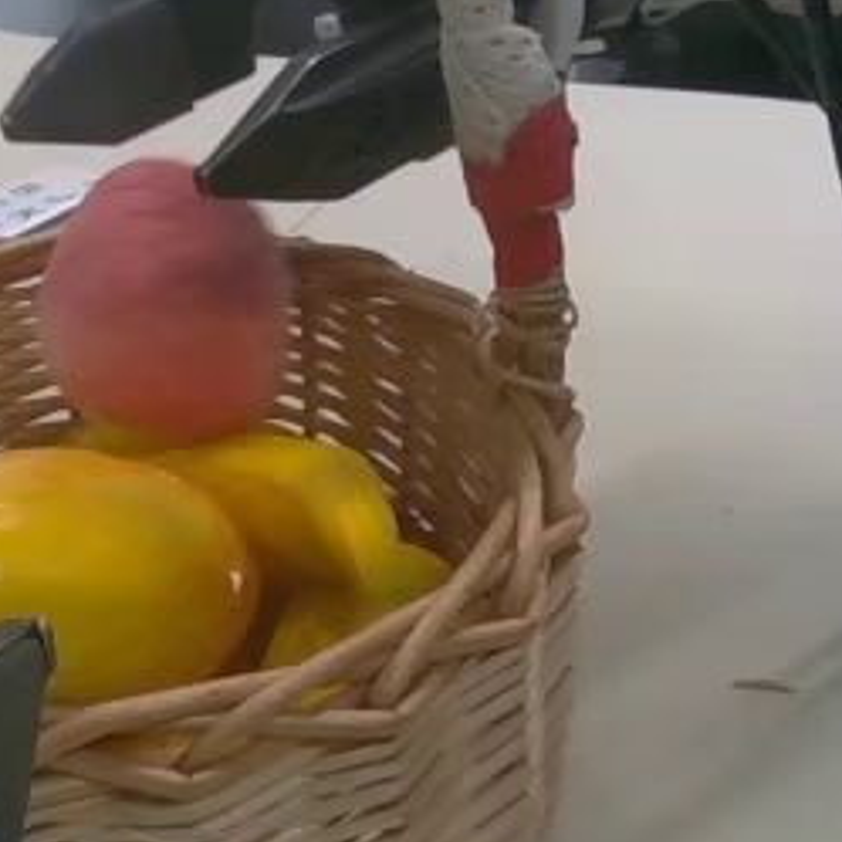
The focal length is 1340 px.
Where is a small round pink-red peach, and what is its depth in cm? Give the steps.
Position in the image: (164, 295)
Endpoints: (47, 264), (287, 336)
Apparent size = √((287 - 47)² + (336 - 264)²) = 251 px
True size ≈ 5.7 cm
Depth = focal length × true size / apparent size = 1340 × 5.7 / 251 = 30.4 cm
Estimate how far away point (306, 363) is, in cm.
35.4
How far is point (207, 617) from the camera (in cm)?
23.8
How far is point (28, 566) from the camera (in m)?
0.220
